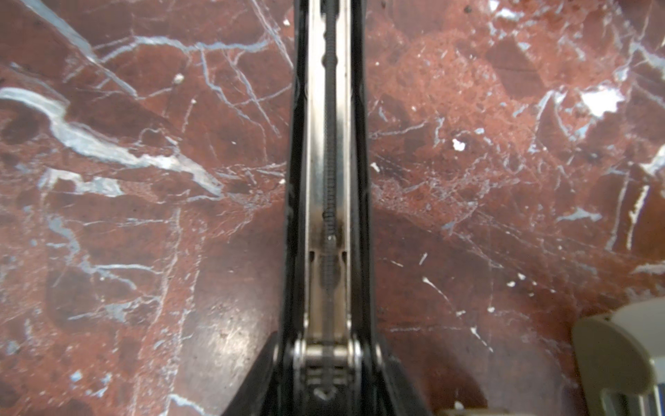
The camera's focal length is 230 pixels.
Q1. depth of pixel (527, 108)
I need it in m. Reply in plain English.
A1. Its depth is about 0.116 m.

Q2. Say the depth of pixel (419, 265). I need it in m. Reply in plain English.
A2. About 0.108 m.

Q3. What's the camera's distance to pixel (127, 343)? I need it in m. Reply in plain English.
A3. 0.102 m, roughly.

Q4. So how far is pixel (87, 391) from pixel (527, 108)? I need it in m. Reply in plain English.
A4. Roughly 0.236 m in a straight line.

